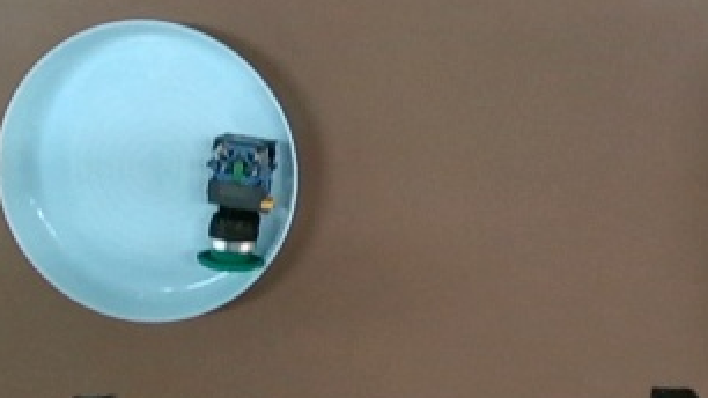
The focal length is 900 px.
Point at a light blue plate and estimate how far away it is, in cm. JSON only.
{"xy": [112, 123], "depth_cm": 55.2}
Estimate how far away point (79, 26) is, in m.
0.549
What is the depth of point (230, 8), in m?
0.544
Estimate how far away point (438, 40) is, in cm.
53.9
